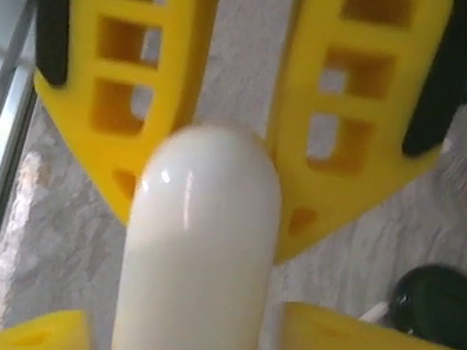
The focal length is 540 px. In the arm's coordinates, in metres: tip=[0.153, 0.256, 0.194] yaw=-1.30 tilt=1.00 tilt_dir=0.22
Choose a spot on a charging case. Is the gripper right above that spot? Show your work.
Charging case: pixel (198, 282)
Spot straight below the gripper: (183, 333)
Gap right in the image: about 0.000 m
Gap up in the image: about 0.003 m
Image right, in the arm's axes = (cos(yaw), sin(yaw)) = (cos(-1.30), sin(-1.30)) = (0.267, -0.964)
Image up, in the arm's axes = (-sin(yaw), cos(yaw)) = (0.964, 0.267)
Move = gap right * image right + gap up * image up = 0.000 * (0.267, -0.964) + 0.003 * (0.964, 0.267) = (0.003, 0.001) m
New position = tip + move = (0.153, 0.256) + (0.003, 0.001) = (0.156, 0.257) m
Distance to move = sqrt(0.003^2 + 0.001^2) = 0.003 m
Lined up (within 0.02 m)? 0.003 < 0.02, so yes
